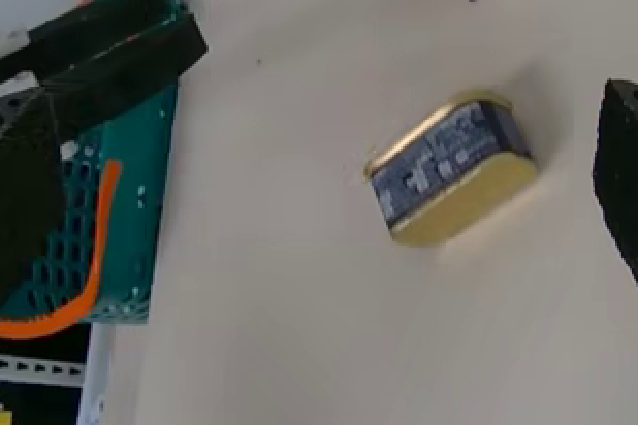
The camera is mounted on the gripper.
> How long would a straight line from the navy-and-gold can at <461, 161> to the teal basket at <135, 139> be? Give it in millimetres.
407
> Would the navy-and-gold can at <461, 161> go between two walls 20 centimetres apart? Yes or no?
Yes.
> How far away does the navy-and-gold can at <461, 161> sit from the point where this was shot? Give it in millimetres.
470
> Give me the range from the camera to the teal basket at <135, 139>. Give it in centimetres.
76.7
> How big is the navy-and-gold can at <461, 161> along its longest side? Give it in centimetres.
9.7
